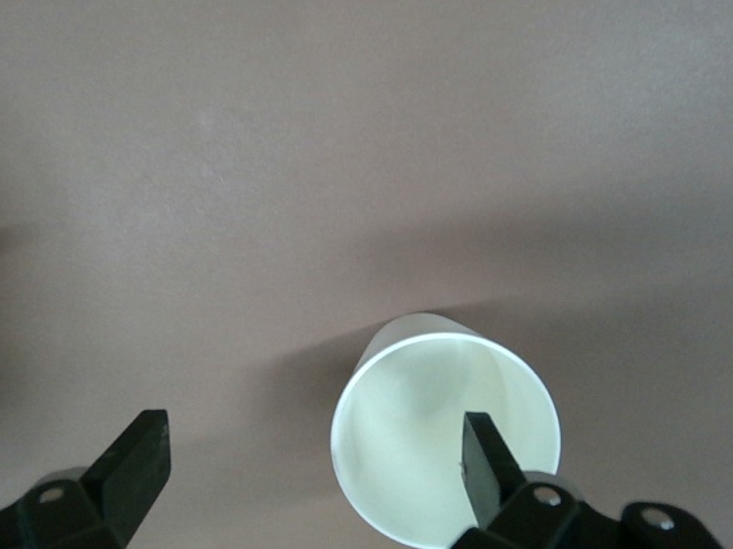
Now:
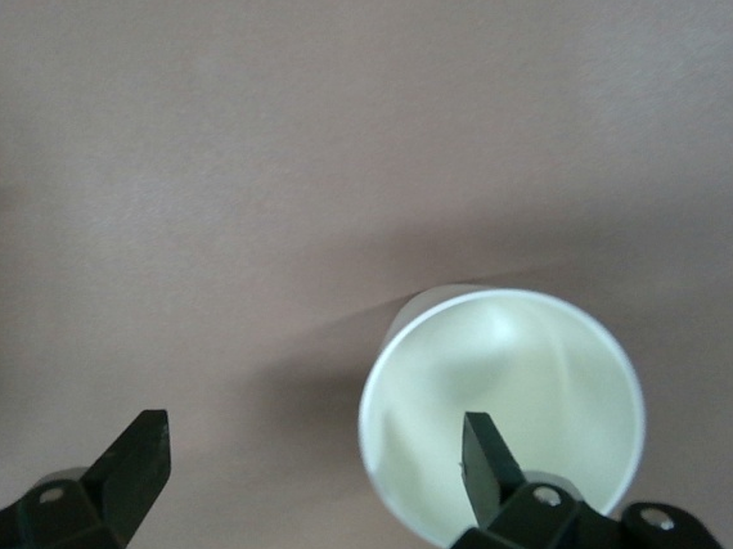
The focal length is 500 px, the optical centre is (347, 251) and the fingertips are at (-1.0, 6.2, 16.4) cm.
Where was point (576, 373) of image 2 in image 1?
[515, 387]
